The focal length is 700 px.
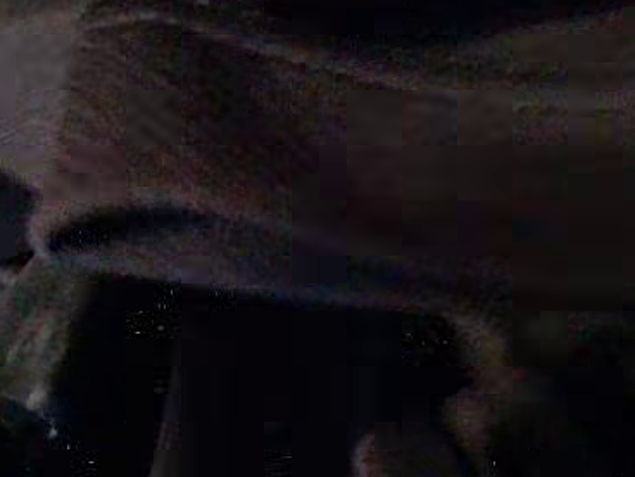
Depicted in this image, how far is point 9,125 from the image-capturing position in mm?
65

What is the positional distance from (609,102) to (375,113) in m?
0.020

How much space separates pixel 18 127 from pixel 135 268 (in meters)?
0.018

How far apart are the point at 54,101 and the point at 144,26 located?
11 mm

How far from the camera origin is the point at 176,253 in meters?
0.058

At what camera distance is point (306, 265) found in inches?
2.28

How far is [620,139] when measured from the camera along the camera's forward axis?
0.058 metres

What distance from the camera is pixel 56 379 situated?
0.058 m

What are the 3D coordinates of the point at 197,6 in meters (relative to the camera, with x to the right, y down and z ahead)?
(-0.010, -0.020, 0.059)

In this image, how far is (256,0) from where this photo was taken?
0.202ft

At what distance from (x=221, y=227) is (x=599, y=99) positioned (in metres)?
0.033

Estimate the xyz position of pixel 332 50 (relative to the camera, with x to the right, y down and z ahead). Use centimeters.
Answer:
(0.1, -1.6, 5.8)

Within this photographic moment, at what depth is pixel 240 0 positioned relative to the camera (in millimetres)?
60

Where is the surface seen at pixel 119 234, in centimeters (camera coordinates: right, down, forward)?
(-1.7, 0.0, 5.8)

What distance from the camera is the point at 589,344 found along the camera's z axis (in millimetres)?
88

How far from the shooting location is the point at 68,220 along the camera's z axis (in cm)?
5.8
